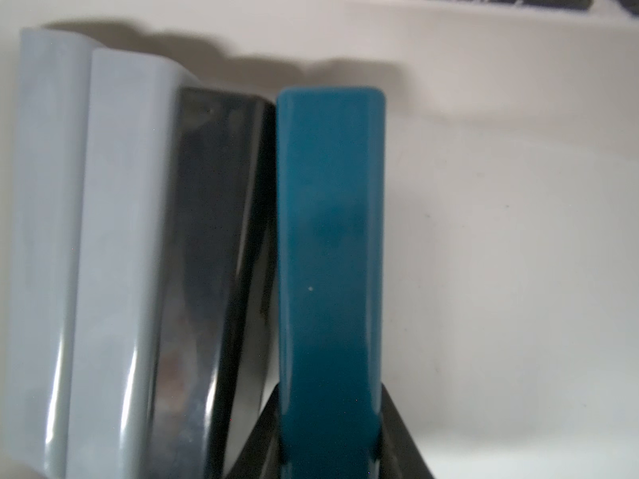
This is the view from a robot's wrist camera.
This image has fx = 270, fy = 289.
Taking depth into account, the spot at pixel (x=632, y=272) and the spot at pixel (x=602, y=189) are 2.6 cm apart.
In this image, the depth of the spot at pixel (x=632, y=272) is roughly 7.7 cm.
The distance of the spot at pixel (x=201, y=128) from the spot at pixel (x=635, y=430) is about 15.4 cm.
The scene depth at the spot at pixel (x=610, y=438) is 8.1 cm.
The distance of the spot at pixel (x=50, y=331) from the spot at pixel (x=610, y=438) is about 17.7 cm.
